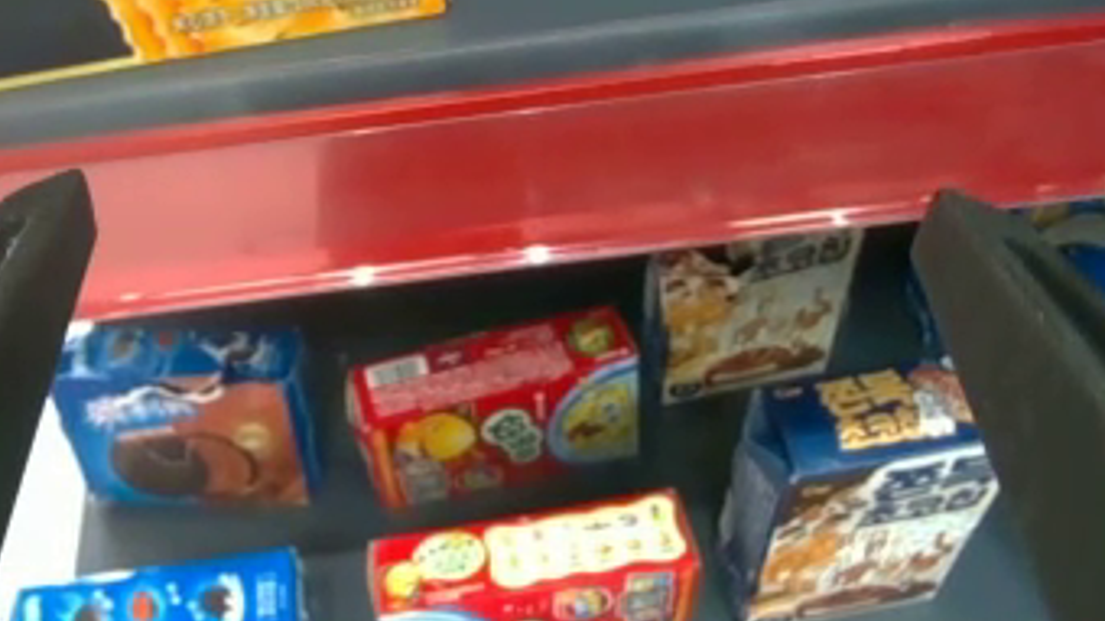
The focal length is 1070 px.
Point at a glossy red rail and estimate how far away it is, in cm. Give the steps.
Location: (615, 170)
Edges: (414, 101), (436, 276)
Span in pixels = √((436 − 414)² + (276 − 101)²) = 176 px
Physical span ≈ 3.9 cm
Depth = focal length × physical span / span in pixels = 1070 × 3.9 / 176 = 23.7 cm
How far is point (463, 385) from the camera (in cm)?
52.3
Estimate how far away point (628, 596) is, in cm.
47.2
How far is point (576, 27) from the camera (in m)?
0.225
